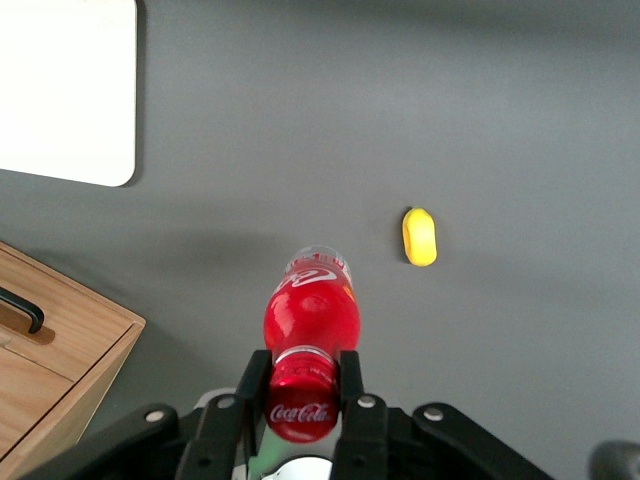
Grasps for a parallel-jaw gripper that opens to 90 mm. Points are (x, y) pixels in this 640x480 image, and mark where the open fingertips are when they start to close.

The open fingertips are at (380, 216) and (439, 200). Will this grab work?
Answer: No

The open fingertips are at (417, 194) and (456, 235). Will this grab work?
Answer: No

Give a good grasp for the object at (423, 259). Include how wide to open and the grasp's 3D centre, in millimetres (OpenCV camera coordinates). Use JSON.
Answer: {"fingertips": [[396, 237], [437, 232]], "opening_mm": 60, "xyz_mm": [134, -8, 558]}

